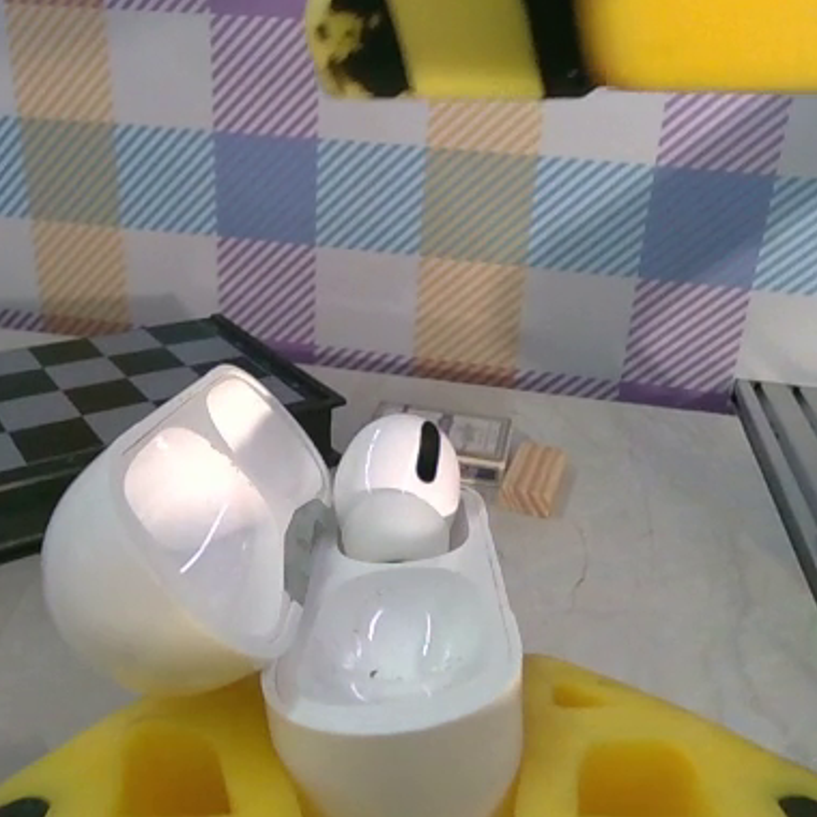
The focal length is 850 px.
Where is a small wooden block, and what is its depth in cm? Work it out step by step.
Pixel: (534, 482)
Edge pixels: (508, 470), (559, 487)
Size in the image = sqrt((559 - 508)^2 + (487 - 470)^2) = 54 px
Real size ≈ 3.1 cm
Depth = focal length * real size / size in the image = 850 * 3.1 / 54 = 48.8 cm
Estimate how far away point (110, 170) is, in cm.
72.0
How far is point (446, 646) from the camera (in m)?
0.066
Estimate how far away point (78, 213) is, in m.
0.741
